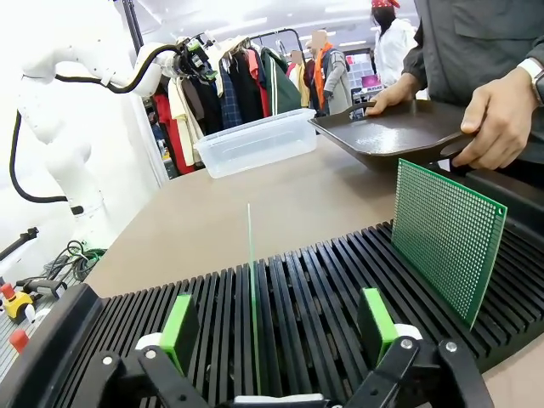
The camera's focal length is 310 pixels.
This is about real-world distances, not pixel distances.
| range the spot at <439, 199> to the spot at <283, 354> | 14.3 cm. |
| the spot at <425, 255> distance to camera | 20.3 cm. |
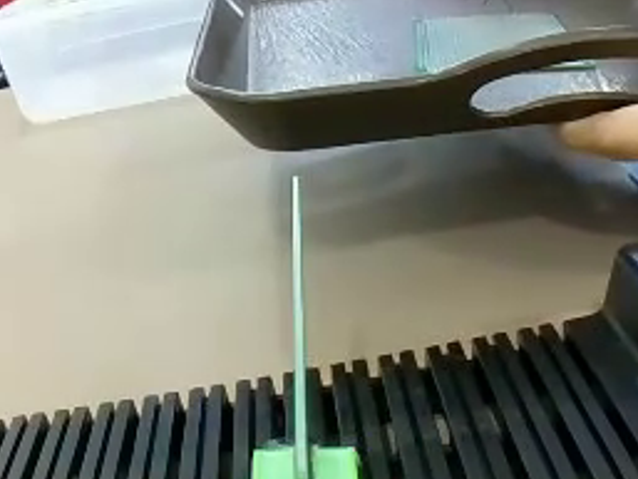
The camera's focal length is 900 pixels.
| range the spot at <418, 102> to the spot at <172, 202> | 20.8 cm. |
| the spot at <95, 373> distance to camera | 33.9 cm. |
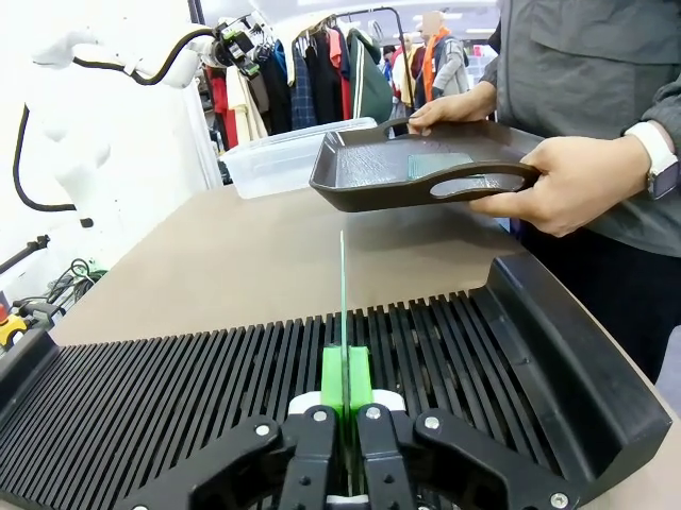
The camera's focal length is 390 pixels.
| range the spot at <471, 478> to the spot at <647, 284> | 40.1 cm. |
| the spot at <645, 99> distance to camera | 28.1 cm. |
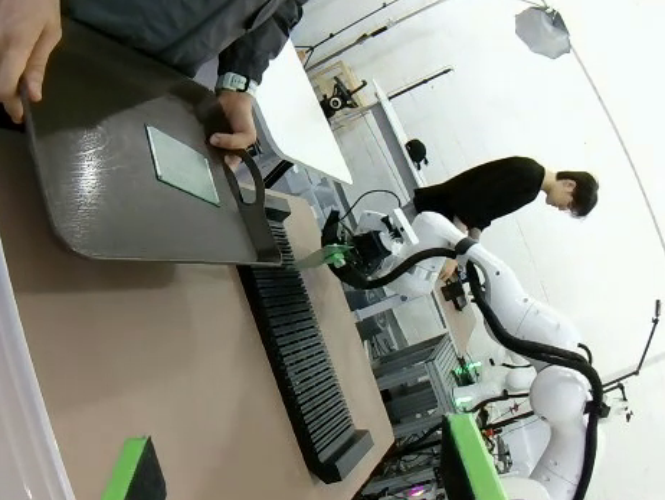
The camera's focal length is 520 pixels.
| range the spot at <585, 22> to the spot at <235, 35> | 342.4 cm. |
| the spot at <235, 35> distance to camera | 68.2 cm. |
